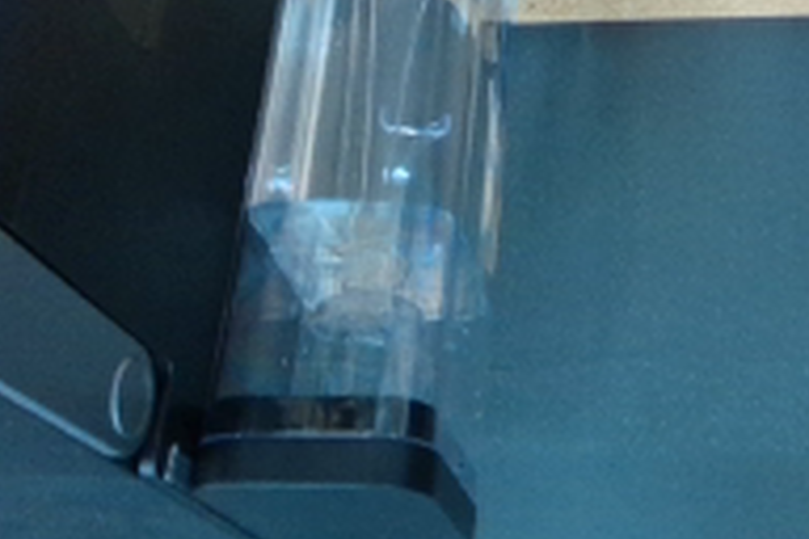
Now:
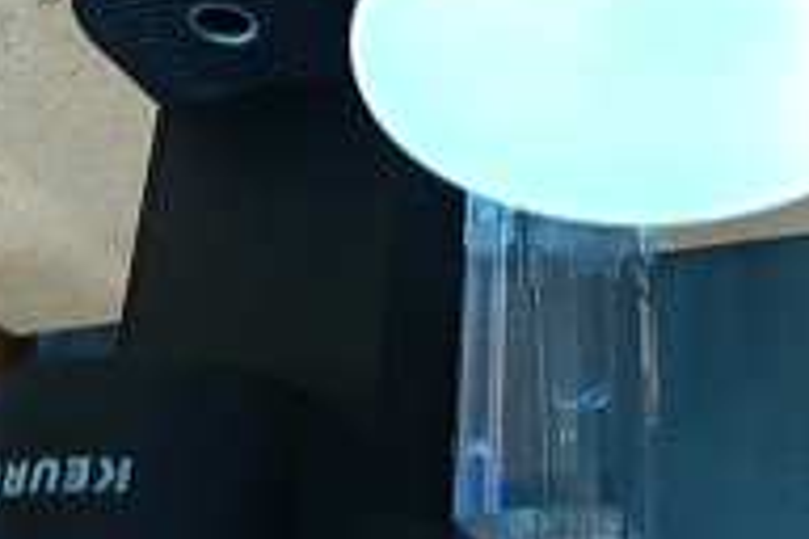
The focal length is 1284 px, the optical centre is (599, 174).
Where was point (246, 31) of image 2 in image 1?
out of view
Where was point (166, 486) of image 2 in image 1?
out of view
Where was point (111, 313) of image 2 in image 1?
out of view
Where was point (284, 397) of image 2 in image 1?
out of view
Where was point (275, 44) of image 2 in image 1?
out of view
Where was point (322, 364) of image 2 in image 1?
out of view
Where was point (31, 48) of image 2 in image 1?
out of view
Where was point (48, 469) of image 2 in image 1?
out of view
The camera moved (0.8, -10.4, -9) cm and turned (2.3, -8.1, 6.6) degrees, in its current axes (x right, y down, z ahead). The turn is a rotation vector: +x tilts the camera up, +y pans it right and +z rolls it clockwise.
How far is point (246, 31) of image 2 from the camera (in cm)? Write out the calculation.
Match in image 1: out of view, so can't triangulate
Depth by eye ≈ 54.6 cm
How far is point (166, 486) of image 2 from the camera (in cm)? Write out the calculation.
Match in image 1: out of view, so can't triangulate
Depth by eye ≈ 39.4 cm
